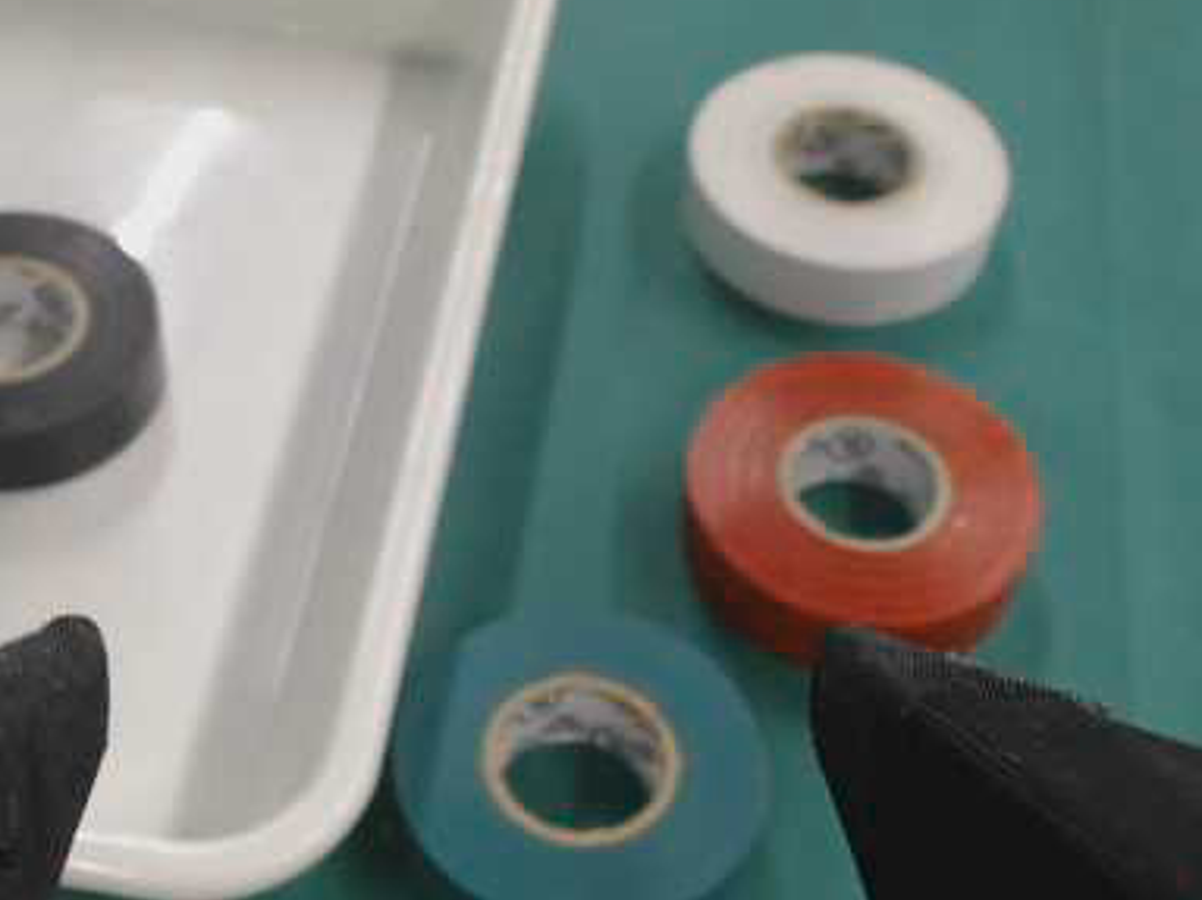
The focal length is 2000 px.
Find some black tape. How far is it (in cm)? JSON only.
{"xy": [4, 337], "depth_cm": 44.1}
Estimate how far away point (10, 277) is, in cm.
43.4
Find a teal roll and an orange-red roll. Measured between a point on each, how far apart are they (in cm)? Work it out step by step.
Teal roll: pixel (616, 688), depth ≈ 37.8 cm
Orange-red roll: pixel (845, 415), depth ≈ 42.4 cm
Gap across the image ≈ 7.7 cm
Depth gap = 42.4 − 37.8 = 4.6 cm
Total distance = √(gap across the image² + depth gap²) = √(7.7² + 4.6²) = 9.0 cm
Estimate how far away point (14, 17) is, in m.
0.518
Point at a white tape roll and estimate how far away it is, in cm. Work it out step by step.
Position in the image: (845, 180)
Edge pixels: (688, 162), (1000, 215)
Size in pixels = √((1000 − 688)² + (215 − 162)²) = 316 px
Actual size ≈ 7.3 cm
Distance from the camera = focal length × actual size ÷ size in pixels = 2000 × 7.3 ÷ 316 = 46.2 cm
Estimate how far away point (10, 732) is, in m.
0.136
